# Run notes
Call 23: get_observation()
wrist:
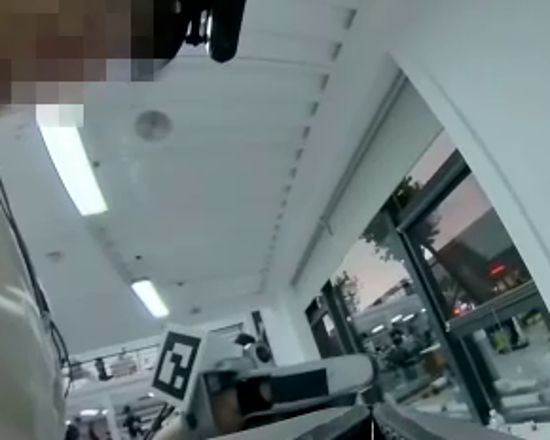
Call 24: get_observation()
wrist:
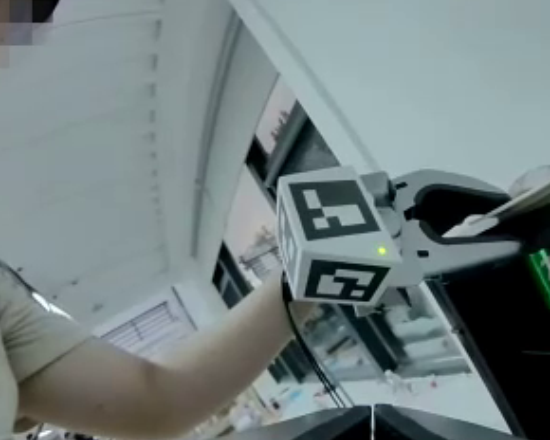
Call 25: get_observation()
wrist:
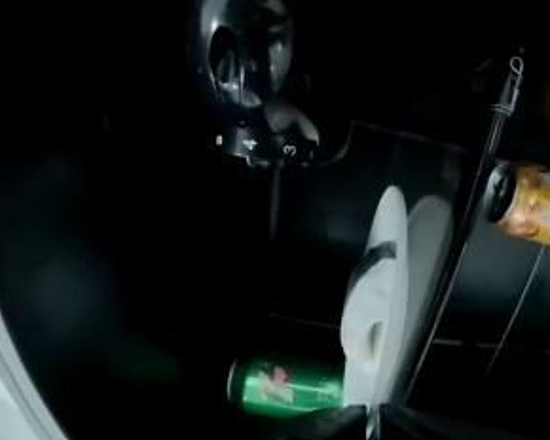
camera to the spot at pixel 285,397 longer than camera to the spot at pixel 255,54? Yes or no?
yes
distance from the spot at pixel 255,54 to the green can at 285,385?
24 cm
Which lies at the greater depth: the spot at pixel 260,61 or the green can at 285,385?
the green can at 285,385
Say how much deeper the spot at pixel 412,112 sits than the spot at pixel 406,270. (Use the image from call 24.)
43 cm
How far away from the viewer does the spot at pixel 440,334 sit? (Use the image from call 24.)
120 cm
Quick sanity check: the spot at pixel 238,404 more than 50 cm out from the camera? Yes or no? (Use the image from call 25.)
no
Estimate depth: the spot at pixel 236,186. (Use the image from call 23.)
266 cm
